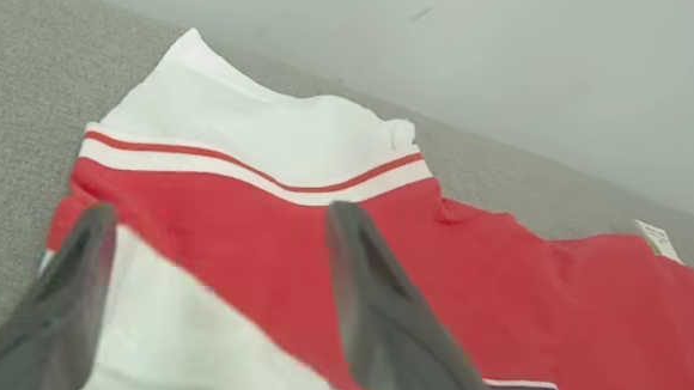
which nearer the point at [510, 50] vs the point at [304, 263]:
The point at [304, 263]
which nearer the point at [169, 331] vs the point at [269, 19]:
The point at [169, 331]
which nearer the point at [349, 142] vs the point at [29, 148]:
The point at [29, 148]
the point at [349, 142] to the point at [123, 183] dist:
0.123 metres
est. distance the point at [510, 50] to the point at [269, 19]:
0.214 metres
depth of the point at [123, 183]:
0.205 metres
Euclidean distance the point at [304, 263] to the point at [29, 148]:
0.113 metres
